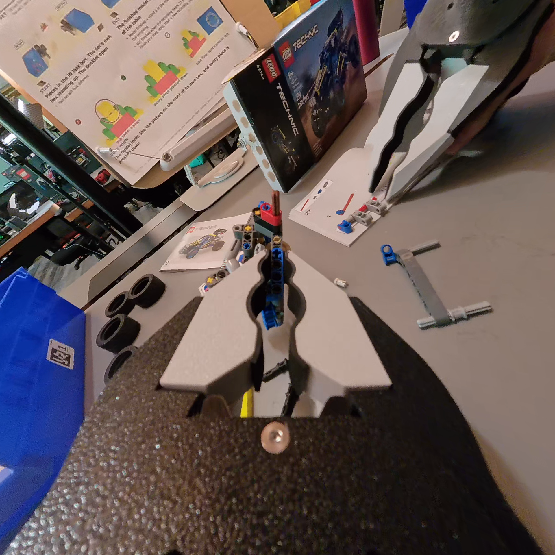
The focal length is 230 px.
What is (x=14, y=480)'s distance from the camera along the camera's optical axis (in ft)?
0.525

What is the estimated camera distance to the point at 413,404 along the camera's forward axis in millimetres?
60

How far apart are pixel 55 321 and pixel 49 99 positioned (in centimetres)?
29.3

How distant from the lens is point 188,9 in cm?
32.8

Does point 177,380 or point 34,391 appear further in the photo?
point 34,391

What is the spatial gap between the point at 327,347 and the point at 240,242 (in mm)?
115

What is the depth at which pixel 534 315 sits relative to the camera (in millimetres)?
127

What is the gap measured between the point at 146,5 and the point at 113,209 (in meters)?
0.499

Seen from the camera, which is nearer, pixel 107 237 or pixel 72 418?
pixel 72 418

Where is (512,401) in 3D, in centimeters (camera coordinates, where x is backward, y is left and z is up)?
(-11.1, -11.3, -5.9)

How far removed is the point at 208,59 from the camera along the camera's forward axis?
1.122 feet

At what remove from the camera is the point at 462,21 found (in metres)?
0.162

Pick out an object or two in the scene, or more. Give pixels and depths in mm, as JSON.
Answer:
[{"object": "partly built lego assembly", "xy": [274, 270], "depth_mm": 133}, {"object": "blue bin", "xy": [30, 390], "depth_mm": 208}]

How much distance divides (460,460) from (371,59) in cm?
74.3

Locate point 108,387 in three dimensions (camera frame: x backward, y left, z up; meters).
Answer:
(-0.064, 0.046, -0.030)

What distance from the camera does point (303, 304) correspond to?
94mm

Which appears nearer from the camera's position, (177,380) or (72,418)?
(177,380)

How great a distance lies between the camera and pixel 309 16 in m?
0.278
